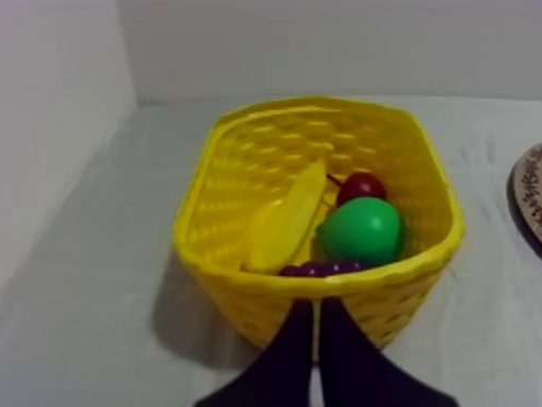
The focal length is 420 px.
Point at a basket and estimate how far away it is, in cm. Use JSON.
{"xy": [269, 138], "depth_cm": 41.4}
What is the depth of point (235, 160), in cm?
40.0
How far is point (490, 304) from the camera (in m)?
0.327
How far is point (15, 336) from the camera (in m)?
0.326
